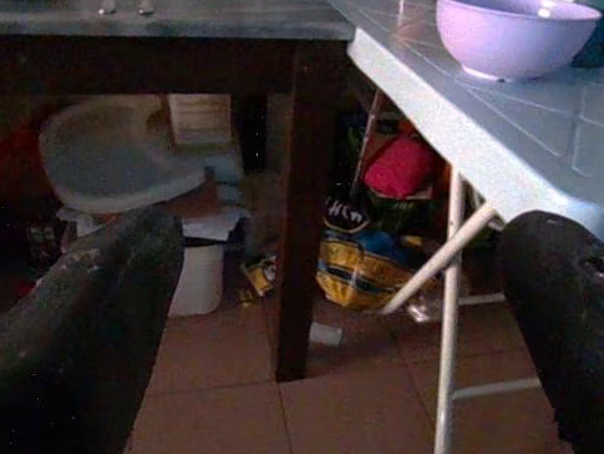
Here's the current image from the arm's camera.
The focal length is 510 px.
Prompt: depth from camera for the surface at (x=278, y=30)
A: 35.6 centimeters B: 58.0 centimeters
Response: B: 58.0 centimeters

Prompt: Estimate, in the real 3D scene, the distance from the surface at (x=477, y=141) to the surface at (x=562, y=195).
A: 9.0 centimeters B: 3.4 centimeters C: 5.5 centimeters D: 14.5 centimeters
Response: A: 9.0 centimeters

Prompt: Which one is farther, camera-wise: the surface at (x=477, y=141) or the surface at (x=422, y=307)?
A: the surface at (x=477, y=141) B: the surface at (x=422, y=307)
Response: B: the surface at (x=422, y=307)

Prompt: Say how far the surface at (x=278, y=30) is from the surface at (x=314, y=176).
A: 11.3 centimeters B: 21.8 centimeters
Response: B: 21.8 centimeters

